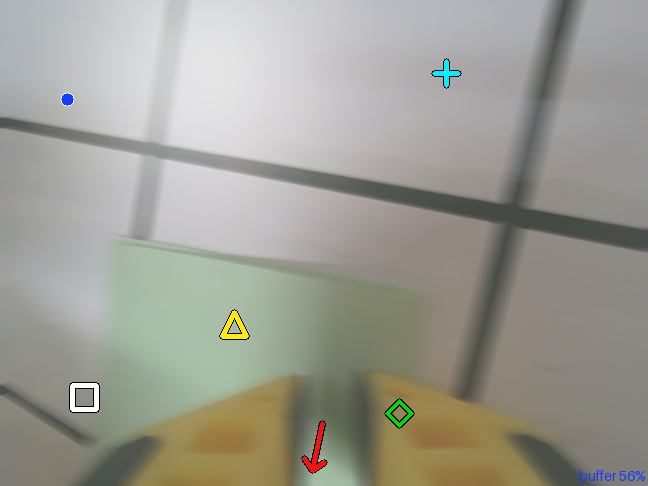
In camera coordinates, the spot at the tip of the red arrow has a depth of 100 mm.
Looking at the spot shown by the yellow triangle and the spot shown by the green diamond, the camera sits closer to the spot shown by the green diamond.
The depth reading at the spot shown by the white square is 134 mm.
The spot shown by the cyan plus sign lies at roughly 85 mm from the camera.
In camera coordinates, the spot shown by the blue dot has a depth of 135 mm.
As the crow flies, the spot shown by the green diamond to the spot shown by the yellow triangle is 54 mm.
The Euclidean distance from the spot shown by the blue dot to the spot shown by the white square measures 101 mm.
